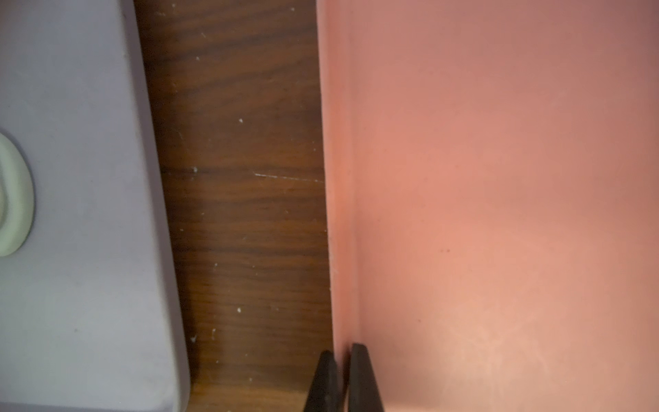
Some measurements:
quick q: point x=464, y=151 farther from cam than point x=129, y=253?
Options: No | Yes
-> No
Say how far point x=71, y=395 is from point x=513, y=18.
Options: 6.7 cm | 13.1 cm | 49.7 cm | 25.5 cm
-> 25.5 cm
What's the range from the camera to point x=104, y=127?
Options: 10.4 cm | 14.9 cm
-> 10.4 cm
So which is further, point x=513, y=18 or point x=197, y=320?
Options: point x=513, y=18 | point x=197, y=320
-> point x=197, y=320
